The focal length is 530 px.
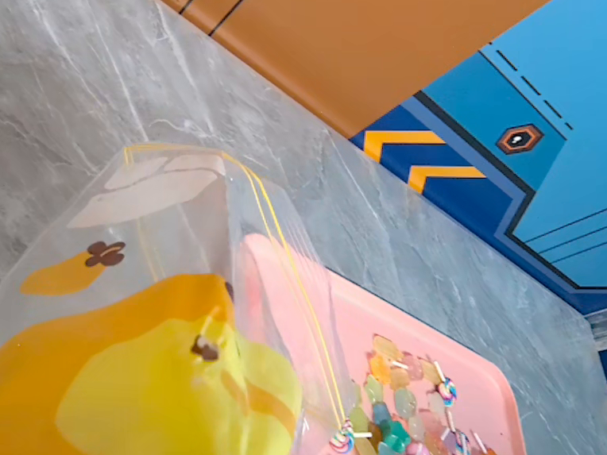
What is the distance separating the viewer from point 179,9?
48.8cm

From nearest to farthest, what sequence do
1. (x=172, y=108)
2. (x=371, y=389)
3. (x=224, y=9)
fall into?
(x=172, y=108) → (x=371, y=389) → (x=224, y=9)

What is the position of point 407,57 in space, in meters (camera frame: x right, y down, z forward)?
(0.096, -0.157, 0.541)

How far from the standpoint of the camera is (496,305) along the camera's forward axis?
690 millimetres

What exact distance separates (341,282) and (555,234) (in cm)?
44.4

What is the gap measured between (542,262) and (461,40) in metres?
0.421

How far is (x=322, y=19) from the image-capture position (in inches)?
19.81

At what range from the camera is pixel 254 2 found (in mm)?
486

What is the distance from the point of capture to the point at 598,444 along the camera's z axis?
2.458ft

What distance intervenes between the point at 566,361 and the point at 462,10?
49.3 cm

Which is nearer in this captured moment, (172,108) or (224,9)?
(172,108)

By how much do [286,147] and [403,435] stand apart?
248mm

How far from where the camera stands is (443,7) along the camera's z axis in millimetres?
497

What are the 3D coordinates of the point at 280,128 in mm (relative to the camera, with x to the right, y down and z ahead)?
(-25, -88, 503)

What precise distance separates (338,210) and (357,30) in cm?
16.1

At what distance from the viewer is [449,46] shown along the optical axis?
53.1 centimetres

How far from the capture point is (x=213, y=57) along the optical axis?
0.470 metres

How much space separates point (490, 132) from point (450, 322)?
0.202m

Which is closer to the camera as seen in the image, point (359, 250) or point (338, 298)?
point (338, 298)

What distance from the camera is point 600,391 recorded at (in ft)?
2.687

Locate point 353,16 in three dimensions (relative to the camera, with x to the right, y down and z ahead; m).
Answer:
(0.041, -0.184, 0.502)

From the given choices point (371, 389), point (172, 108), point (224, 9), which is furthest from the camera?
point (224, 9)
